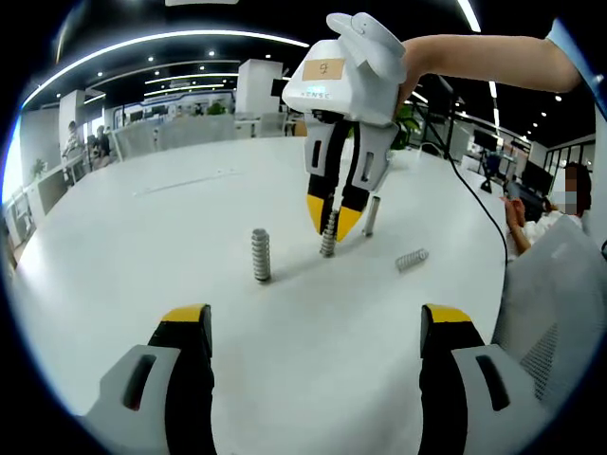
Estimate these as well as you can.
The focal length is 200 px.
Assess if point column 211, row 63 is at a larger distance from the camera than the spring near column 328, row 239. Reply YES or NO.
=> YES
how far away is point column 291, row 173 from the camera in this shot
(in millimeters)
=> 509
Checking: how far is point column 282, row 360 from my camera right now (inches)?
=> 5.0
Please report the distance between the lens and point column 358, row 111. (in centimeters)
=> 10.0
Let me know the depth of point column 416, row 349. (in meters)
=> 0.134
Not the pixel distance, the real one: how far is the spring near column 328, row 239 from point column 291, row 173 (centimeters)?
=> 32.4
